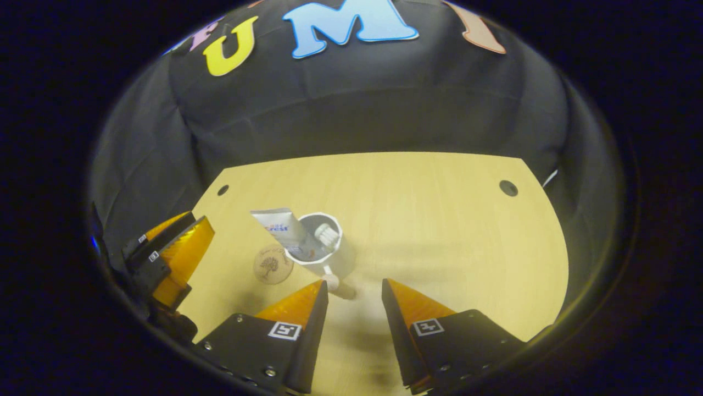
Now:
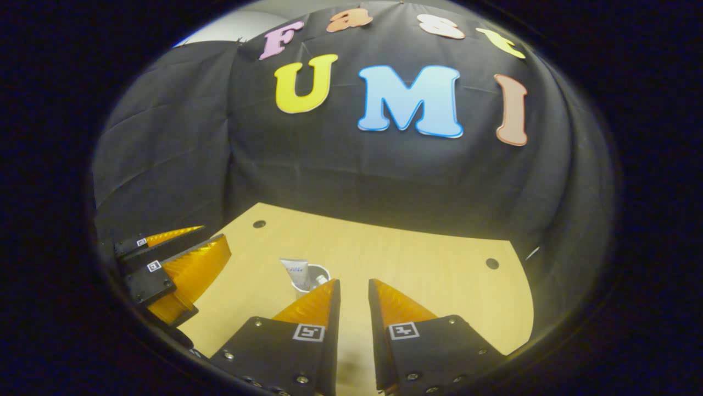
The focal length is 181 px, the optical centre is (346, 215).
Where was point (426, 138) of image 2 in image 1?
[374, 45]
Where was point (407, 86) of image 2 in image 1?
[336, 9]
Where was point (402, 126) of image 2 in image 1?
[341, 41]
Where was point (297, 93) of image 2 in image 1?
[226, 56]
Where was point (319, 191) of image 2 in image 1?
[278, 134]
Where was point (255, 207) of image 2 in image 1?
[220, 175]
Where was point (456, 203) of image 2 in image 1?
[436, 110]
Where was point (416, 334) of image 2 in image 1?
on the gripper
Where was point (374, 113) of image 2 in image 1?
[307, 40]
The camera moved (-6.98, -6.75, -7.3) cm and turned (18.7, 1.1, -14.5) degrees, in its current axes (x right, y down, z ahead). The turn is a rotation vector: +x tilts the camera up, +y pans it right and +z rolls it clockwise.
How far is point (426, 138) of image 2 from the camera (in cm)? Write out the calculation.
Match in image 1: (374, 45)
Lens distortion: too large to triangulate
Estimated depth ≈ 41.8 cm
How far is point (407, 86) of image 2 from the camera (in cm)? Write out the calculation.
Match in image 1: (336, 9)
Lens distortion: too large to triangulate
Estimated depth ≈ 35.1 cm
